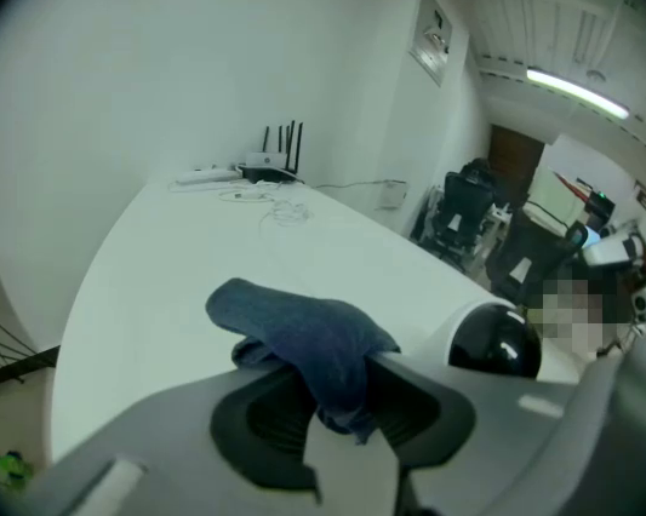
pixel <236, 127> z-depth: 63.9 cm.
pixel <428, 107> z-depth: 92.9 cm.
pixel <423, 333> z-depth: 18.8 cm.
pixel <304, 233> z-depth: 34.6 cm.
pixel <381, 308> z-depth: 21.5 cm.
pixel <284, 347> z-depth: 8.8 cm.
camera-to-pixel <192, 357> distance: 12.9 cm.
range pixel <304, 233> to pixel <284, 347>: 27.5 cm.
